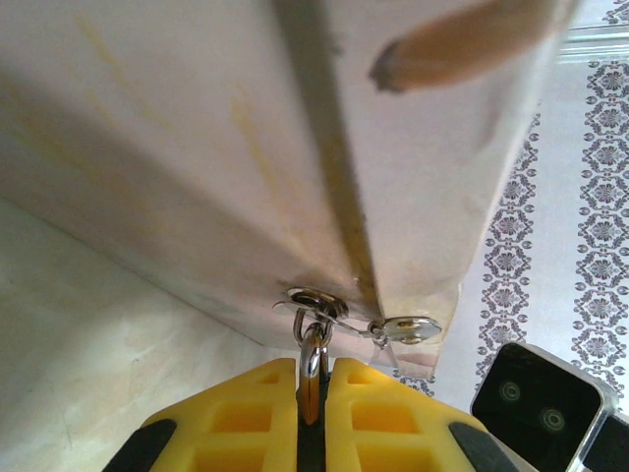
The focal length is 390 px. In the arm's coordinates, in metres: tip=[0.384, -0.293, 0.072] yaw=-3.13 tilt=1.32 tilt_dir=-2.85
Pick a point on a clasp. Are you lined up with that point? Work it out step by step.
Clasp: at (316, 300)
Spot straight below the gripper: (125, 350)
Offset right in the picture: about 0.006 m
Offset up in the picture: about 0.018 m
Picture right, in the arm's axes = (cos(yaw), sin(yaw)) = (cos(-3.13), sin(-3.13)) = (-1.000, -0.012)
Picture up, in the arm's axes = (-sin(yaw), cos(yaw)) = (0.012, -1.000)
Move = offset right * picture right + offset up * picture up = 0.006 * (-1.000, -0.012) + 0.018 * (0.012, -1.000) = (-0.006, -0.018) m
Goal = tip + move = (0.384, -0.293) + (-0.006, -0.018) = (0.378, -0.311) m
Distance to move = sqrt((-0.006)^2 + (-0.018)^2) = 0.019 m
Lined up (within 0.02 m)? 0.019 < 0.02, so yes
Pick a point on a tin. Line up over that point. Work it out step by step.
Tin: at (197, 147)
Spot straight below the gripper: (125, 350)
Offset right in the picture: about -0.031 m (measured in the arm's xy plane; from this camera angle, the point appears right of the landing spot)
Offset up in the picture: about 0.053 m
Picture right, in the arm's axes = (cos(yaw), sin(yaw)) = (cos(-3.13), sin(-3.13)) = (-1.000, -0.012)
Picture up, in the arm's axes = (-sin(yaw), cos(yaw)) = (0.012, -1.000)
Move = offset right * picture right + offset up * picture up = -0.031 * (-1.000, -0.012) + 0.053 * (0.012, -1.000) = (0.032, -0.053) m
Goal = tip + move = (0.384, -0.293) + (0.032, -0.053) = (0.416, -0.346) m
Distance to move = sqrt(0.032^2 + (-0.053)^2) = 0.062 m
Lined up to begin with (within 0.02 m)? 0.062 >= 0.02, so no
